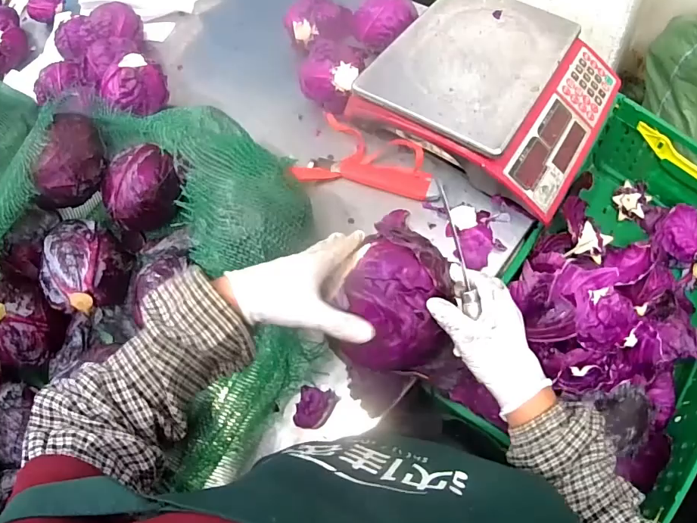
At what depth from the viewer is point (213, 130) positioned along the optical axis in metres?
0.567

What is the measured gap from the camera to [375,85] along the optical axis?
22.39 inches

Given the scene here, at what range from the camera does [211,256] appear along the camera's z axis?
49.1cm

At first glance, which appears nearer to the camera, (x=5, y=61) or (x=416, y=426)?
(x=416, y=426)

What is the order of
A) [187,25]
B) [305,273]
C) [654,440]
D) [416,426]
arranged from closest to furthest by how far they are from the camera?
1. [305,273]
2. [416,426]
3. [654,440]
4. [187,25]

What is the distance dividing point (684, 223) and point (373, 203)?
2.092 feet

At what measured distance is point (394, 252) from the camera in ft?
1.417

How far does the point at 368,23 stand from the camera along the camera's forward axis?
0.665 metres

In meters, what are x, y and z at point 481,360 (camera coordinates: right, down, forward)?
(0.114, 0.088, 0.386)

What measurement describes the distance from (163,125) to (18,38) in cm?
79.1

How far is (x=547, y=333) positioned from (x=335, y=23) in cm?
57.7

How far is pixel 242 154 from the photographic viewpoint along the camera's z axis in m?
0.533

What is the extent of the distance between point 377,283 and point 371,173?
0.257 metres

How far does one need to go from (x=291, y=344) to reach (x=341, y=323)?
158mm

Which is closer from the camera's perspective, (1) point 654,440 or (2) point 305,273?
(2) point 305,273

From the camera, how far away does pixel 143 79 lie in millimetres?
671

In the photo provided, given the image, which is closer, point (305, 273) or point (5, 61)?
point (305, 273)

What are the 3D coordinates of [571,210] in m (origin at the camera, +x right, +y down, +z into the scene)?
(0.363, -0.073, 0.692)

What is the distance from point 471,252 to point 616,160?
493mm

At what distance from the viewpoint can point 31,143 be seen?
501 mm

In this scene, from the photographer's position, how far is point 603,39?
3.367 feet

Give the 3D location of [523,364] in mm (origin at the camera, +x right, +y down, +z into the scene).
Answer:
(152, 94, 383)

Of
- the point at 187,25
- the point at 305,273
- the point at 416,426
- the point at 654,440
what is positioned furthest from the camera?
the point at 187,25
